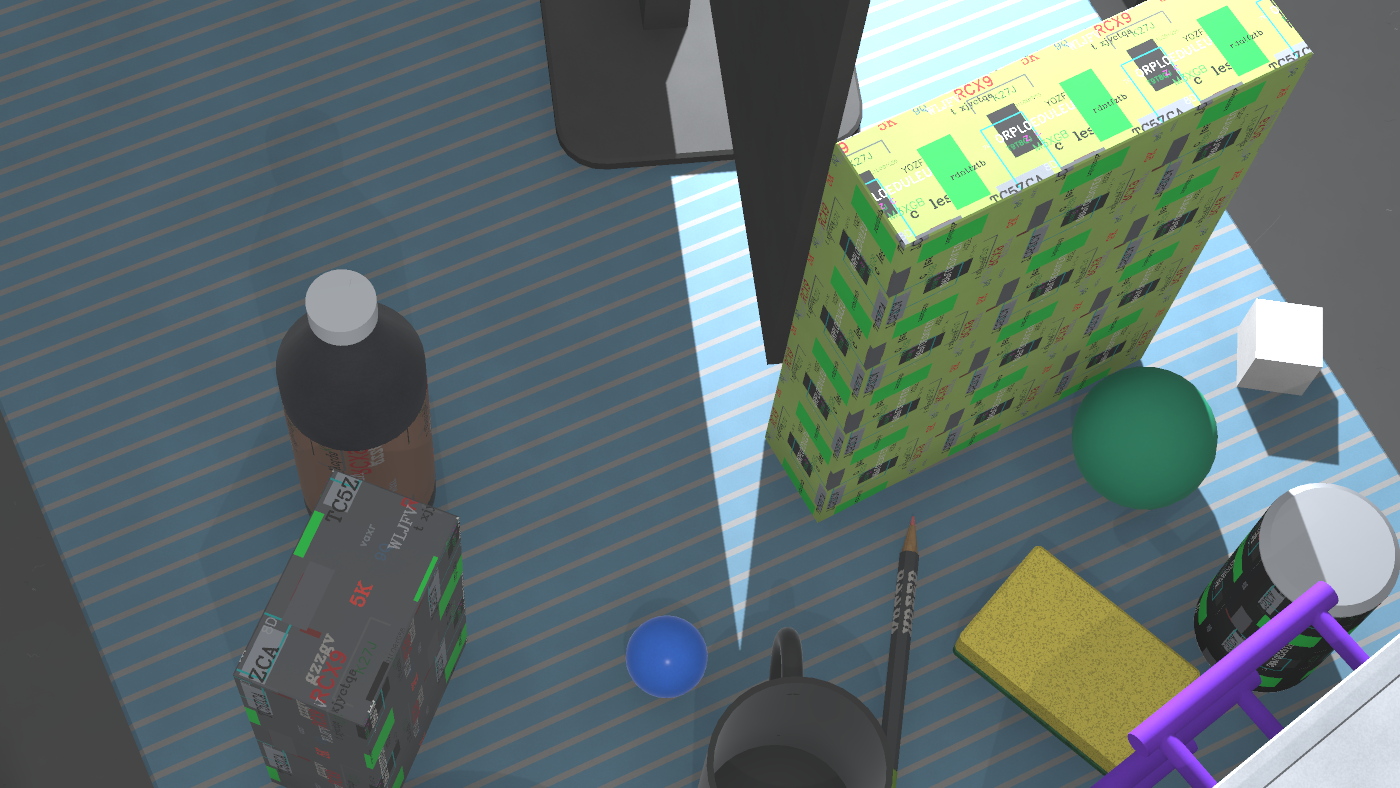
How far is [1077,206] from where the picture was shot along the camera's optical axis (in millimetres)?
968

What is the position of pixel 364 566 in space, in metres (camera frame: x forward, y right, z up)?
(0.969, -0.142, -0.073)

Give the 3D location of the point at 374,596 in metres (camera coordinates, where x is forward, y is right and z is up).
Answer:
(0.963, -0.137, -0.085)

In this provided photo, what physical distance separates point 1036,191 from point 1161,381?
246 millimetres

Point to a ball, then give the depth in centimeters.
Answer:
(1144,438), 112.8 centimeters

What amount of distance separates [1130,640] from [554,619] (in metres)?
0.284

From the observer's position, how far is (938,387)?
3.549 feet

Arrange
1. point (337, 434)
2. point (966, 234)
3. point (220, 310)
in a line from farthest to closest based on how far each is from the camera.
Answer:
1. point (220, 310)
2. point (337, 434)
3. point (966, 234)

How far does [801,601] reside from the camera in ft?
3.782

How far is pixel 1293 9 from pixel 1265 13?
135.6cm

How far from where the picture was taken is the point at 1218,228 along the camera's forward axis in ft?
4.140

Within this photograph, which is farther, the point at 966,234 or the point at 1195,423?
the point at 1195,423

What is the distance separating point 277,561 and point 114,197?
0.228m

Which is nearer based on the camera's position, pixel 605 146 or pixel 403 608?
pixel 403 608

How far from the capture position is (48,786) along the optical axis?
1.848 m

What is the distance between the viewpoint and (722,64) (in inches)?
45.99

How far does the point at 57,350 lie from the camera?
1.182 m

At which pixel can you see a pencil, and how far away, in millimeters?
(900, 645), 1137 millimeters

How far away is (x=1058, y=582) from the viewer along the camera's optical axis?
1.141 meters
